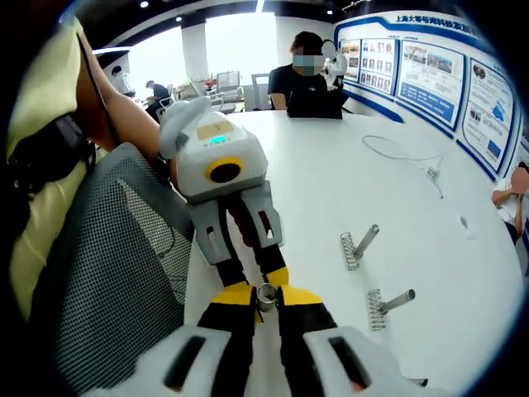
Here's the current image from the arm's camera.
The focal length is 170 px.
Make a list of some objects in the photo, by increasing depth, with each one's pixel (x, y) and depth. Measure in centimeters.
metal rod: [373, 231], 16.4 cm
black laptop: [305, 102], 54.8 cm
gray mesh chair: [259, 82], 113.8 cm
gray mesh chair: [228, 83], 262.8 cm

